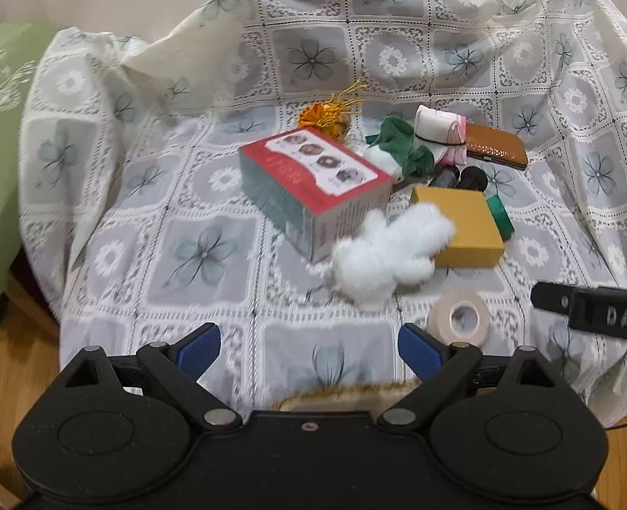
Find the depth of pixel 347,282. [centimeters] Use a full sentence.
The estimated depth of pixel 347,282 from the camera is 23.3 cm.
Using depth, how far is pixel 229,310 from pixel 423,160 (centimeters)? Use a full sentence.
Taking depth into account, pixel 229,310 and pixel 423,160 are 26.5 cm apart.
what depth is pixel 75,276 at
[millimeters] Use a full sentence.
Pixel 75,276 has a depth from the camera of 271 mm.
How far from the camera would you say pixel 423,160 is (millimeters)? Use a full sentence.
Relative to the camera, pixel 423,160 sits at a depth of 327 mm.
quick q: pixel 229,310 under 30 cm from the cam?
Yes
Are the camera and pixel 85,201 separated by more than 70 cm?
No
